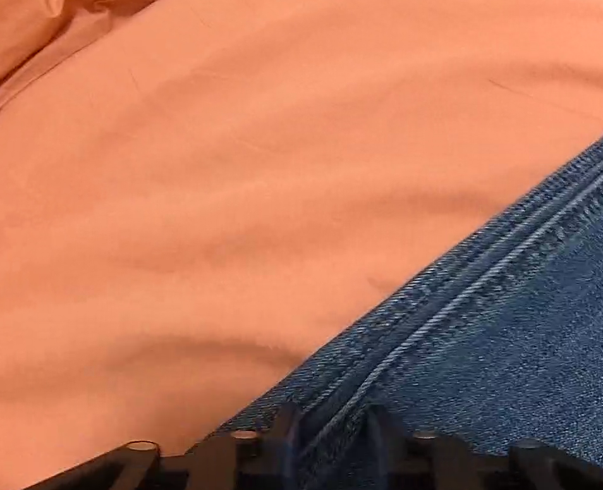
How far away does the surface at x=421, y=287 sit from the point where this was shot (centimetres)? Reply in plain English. The z-distance from the camera to the surface at x=421, y=287 is 14.2cm.
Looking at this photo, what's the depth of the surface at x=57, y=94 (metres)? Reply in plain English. Looking through the camera, the surface at x=57, y=94 is about 0.287m away.
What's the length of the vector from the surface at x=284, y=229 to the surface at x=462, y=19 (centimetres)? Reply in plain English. From the surface at x=284, y=229 to the surface at x=462, y=19 it is 15.3cm.
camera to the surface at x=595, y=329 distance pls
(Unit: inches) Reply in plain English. Along the camera's viewing axis, the surface at x=595, y=329 is 5.3in out.
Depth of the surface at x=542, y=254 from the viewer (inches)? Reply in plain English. The distance from the camera to the surface at x=542, y=254 is 5.7in.
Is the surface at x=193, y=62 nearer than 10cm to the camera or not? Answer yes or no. no
